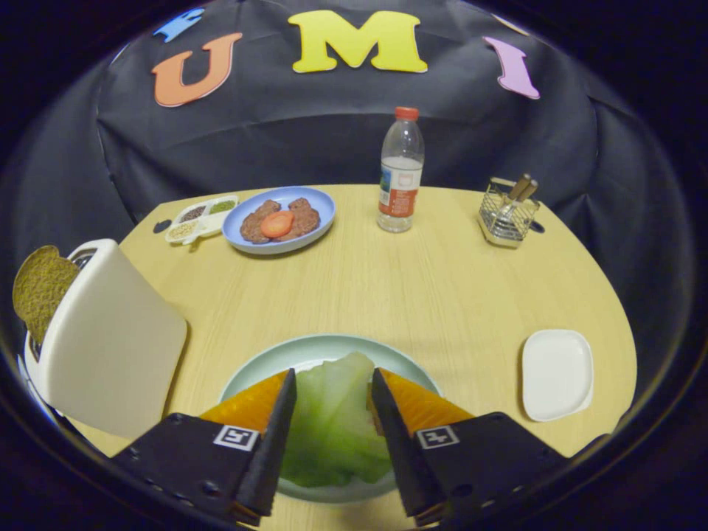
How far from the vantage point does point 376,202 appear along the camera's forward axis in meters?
0.48

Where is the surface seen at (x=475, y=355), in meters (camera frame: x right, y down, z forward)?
(0.135, 0.111, 0.218)

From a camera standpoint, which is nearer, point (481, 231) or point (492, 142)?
point (481, 231)

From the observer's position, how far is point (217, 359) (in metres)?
0.21

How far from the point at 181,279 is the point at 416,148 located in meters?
0.43

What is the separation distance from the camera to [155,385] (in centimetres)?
13.9

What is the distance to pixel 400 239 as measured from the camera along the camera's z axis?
387 millimetres

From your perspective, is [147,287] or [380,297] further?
[380,297]

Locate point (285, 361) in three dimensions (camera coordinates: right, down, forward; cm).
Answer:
(-6.5, 10.6, 20.5)

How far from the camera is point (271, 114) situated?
0.49 m

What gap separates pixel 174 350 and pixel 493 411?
1.127 feet

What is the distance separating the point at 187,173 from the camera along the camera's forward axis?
1.842 ft

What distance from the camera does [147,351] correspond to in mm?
146

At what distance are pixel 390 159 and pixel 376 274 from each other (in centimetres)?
19.1

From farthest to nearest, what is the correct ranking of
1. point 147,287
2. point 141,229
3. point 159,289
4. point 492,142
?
point 492,142
point 141,229
point 159,289
point 147,287

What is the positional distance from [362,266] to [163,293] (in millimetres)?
320

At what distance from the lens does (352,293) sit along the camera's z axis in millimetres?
297

